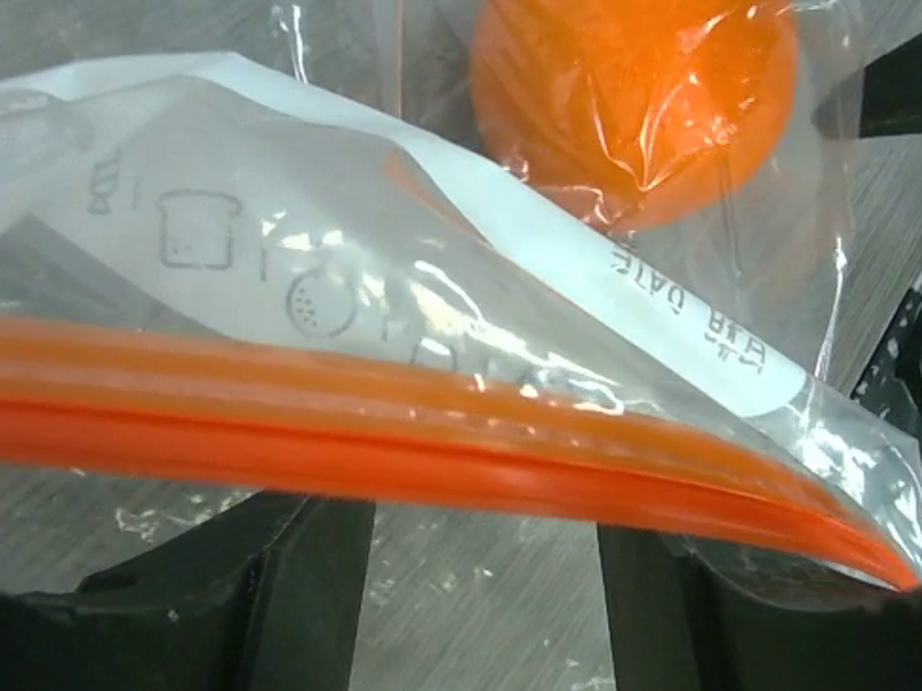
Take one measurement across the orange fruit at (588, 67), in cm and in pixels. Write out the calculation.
Actual size ~ 7.6 cm
Opposite edges: (471, 67), (798, 67)
Apparent size = 798 - 471 = 327 px
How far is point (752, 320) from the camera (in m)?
0.263
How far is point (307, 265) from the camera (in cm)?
9.9
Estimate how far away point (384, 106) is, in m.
0.182
